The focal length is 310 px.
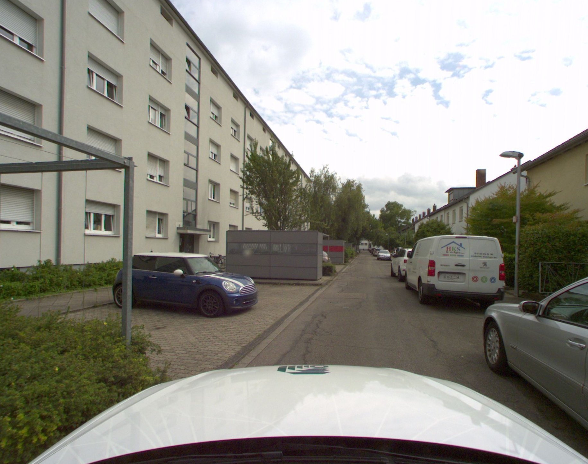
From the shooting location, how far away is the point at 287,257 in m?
14.6

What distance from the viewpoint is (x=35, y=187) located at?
10338 mm

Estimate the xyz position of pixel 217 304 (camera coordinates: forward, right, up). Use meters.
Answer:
(7.09, -1.75, -1.64)

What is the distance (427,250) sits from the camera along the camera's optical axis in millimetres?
8161

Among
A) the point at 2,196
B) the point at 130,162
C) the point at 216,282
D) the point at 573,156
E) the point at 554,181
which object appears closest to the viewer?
the point at 130,162

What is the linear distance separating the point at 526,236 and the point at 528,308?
7.96 meters

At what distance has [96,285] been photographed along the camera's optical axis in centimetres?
1049

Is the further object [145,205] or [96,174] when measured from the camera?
[145,205]

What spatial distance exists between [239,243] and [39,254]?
24.6ft

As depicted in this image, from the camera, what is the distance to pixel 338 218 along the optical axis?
44023 millimetres

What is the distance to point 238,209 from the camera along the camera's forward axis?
26.4 meters

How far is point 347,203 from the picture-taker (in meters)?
43.0

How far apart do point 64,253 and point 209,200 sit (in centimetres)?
1093

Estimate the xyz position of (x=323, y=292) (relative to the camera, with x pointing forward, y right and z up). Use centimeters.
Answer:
(1080, 103, -210)

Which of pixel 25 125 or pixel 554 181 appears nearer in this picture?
pixel 25 125

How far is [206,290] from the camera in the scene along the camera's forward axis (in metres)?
7.17

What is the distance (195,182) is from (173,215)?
10.8 ft

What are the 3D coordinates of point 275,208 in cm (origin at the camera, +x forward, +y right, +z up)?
(1909, -112, 141)

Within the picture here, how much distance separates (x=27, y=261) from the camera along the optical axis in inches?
395

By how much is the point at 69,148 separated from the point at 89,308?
21.1 ft

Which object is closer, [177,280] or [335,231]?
[177,280]

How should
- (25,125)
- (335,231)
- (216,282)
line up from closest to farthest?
1. (25,125)
2. (216,282)
3. (335,231)

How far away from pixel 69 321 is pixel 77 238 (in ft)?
35.0
